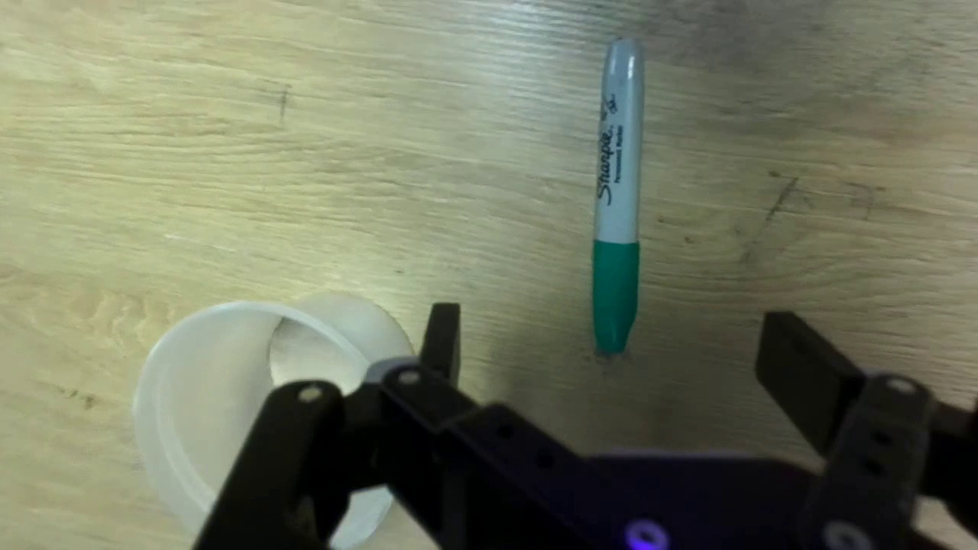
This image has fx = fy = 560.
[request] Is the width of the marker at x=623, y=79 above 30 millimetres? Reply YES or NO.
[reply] NO.
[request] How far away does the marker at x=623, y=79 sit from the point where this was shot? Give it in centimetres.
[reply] Maybe 23.7 centimetres.
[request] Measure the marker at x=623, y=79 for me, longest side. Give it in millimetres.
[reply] Approximately 141 millimetres.
